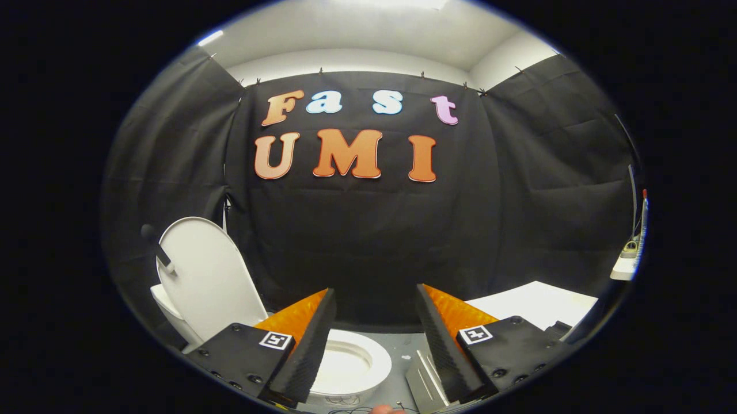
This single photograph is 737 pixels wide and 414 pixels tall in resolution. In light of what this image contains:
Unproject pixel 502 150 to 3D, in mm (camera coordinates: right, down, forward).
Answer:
(870, -495, 991)

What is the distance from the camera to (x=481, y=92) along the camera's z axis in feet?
3.432

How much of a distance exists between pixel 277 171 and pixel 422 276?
3.761ft

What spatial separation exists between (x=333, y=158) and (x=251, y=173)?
0.587m

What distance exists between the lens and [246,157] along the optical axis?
3.371 feet

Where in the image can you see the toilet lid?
(208, 275)

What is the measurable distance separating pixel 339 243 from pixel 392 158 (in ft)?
2.061

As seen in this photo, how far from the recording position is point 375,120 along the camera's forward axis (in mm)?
1016

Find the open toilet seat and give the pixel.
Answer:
[352,362]

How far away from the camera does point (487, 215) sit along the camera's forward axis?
1032mm

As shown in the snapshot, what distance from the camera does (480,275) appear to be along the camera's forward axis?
1.049 meters

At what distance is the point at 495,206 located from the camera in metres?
1.027

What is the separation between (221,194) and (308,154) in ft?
2.340

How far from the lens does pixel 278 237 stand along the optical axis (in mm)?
1073

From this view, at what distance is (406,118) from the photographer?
102.3 centimetres

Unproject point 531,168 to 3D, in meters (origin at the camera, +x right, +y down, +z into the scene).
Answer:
(0.941, -0.319, 0.801)
